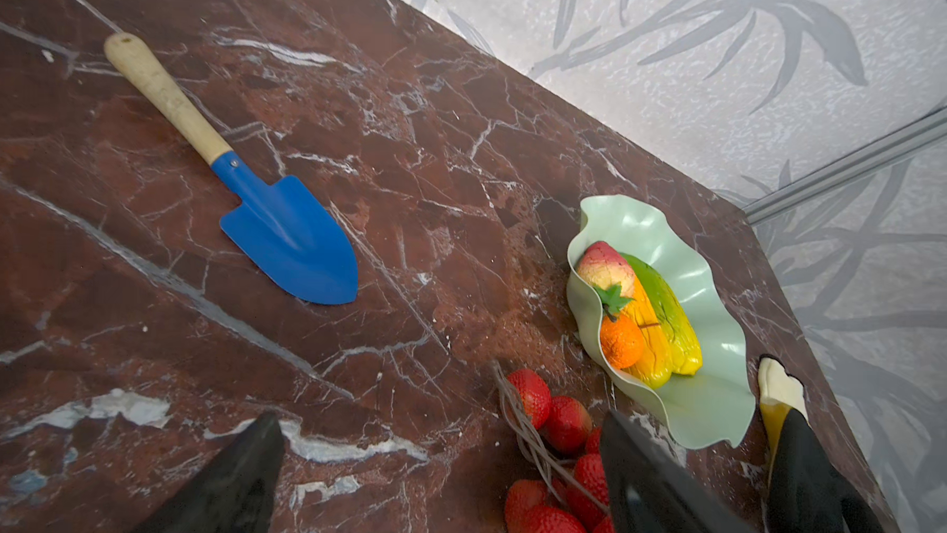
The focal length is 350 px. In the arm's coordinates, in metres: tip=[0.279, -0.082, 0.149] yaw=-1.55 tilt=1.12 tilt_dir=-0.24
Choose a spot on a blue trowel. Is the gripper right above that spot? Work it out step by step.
Blue trowel: at (287, 244)
Where the gripper would land: (312, 462)
Gap right in the image ≈ -0.041 m
Gap up in the image ≈ 0.117 m
Image right, in the arm's axes = (cos(yaw), sin(yaw)) = (cos(-1.55), sin(-1.55)) = (0.021, -1.000)
Image up, in the arm's axes = (-sin(yaw), cos(yaw)) = (1.000, 0.021)
Move = gap right × image right + gap up × image up = -0.041 × (0.021, -1.000) + 0.117 × (1.000, 0.021) = (0.116, 0.043) m
New position = tip + move = (0.279, -0.082) + (0.116, 0.043) = (0.395, -0.039) m
Distance to move = √(0.116² + 0.043²) = 0.124 m
Lined up (within 0.02 m)? 0.124 ≥ 0.02, so no
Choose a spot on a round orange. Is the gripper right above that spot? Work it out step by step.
Round orange: at (621, 341)
Where the gripper would land: (312, 462)
Gap right in the image ≈ 0.231 m
Gap up in the image ≈ 0.084 m
Image right, in the arm's axes = (cos(yaw), sin(yaw)) = (cos(-1.55), sin(-1.55)) = (0.021, -1.000)
Image up, in the arm's axes = (-sin(yaw), cos(yaw)) = (1.000, 0.021)
Move = gap right × image right + gap up × image up = 0.231 × (0.021, -1.000) + 0.084 × (1.000, 0.021) = (0.089, -0.229) m
New position = tip + move = (0.279, -0.082) + (0.089, -0.229) = (0.368, -0.311) m
Distance to move = √(0.089² + (-0.229)²) = 0.246 m
Lined up (within 0.02 m)? 0.246 ≥ 0.02, so no
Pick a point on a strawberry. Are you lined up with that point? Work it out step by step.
Strawberry: at (607, 267)
Where the gripper would land: (312, 462)
Gap right in the image ≈ 0.206 m
Gap up in the image ≈ 0.135 m
Image right, in the arm's axes = (cos(yaw), sin(yaw)) = (cos(-1.55), sin(-1.55)) = (0.021, -1.000)
Image up, in the arm's axes = (-sin(yaw), cos(yaw)) = (1.000, 0.021)
Move = gap right × image right + gap up × image up = 0.206 × (0.021, -1.000) + 0.135 × (1.000, 0.021) = (0.139, -0.203) m
New position = tip + move = (0.279, -0.082) + (0.139, -0.203) = (0.418, -0.285) m
Distance to move = √(0.139² + (-0.203)²) = 0.246 m
Lined up (within 0.02 m)? 0.246 ≥ 0.02, so no
